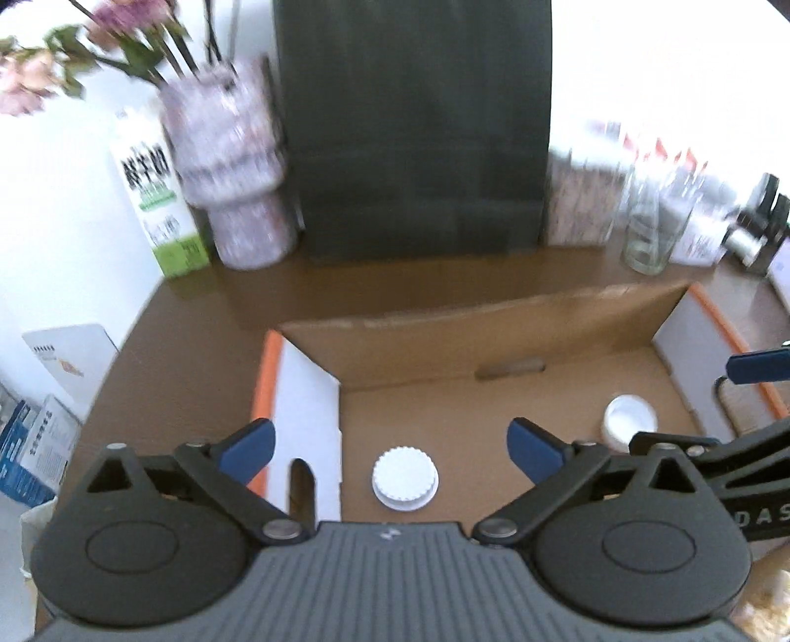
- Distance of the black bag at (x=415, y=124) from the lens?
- approximately 30.6 cm
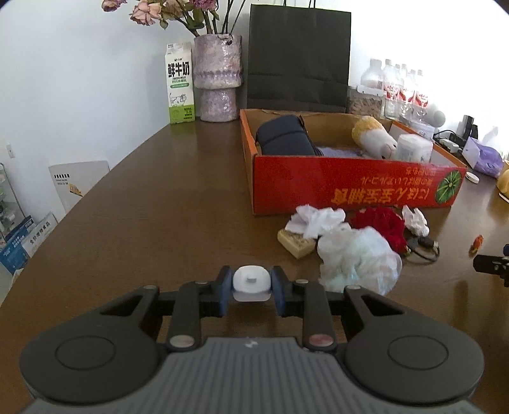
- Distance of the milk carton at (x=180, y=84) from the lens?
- approximately 55.2 cm
